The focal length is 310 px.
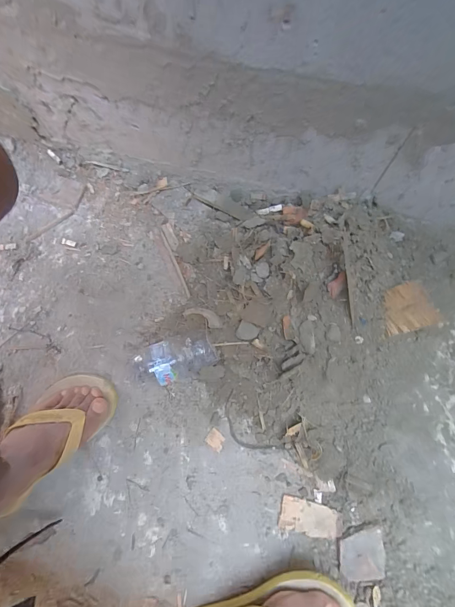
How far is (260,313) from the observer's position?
44.5 cm

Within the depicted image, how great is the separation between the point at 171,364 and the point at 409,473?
0.366 meters

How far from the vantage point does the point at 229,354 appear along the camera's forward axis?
0.459 meters

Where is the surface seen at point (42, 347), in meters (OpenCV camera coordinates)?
(-0.294, 0.070, 0.493)

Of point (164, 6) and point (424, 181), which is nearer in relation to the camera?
point (164, 6)

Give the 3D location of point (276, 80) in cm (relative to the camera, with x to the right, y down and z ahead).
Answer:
(5.5, -25.0, 34.7)

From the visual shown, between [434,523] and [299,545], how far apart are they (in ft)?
0.608

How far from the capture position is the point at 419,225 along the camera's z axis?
50.8 cm

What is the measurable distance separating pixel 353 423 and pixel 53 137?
663 millimetres

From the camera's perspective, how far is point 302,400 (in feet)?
1.398

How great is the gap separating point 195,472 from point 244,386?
14.0 centimetres

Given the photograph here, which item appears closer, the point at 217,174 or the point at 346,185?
the point at 346,185

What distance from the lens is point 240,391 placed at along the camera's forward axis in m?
0.462

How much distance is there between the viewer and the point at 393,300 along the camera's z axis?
0.432 m

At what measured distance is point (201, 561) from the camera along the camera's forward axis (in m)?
0.417

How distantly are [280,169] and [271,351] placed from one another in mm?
276

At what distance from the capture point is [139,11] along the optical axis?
0.298 meters

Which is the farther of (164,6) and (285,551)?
(285,551)

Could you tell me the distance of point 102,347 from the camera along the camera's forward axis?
49.3 centimetres

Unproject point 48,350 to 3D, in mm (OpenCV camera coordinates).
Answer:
(-285, 74, 493)

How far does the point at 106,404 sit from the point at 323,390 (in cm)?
30.3
